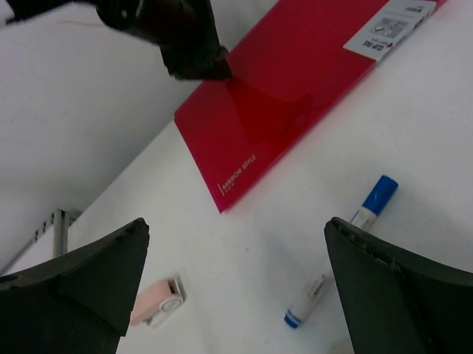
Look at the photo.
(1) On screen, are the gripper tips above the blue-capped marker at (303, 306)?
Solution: yes
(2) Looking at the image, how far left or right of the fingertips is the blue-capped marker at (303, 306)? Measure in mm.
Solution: right by 53 millimetres
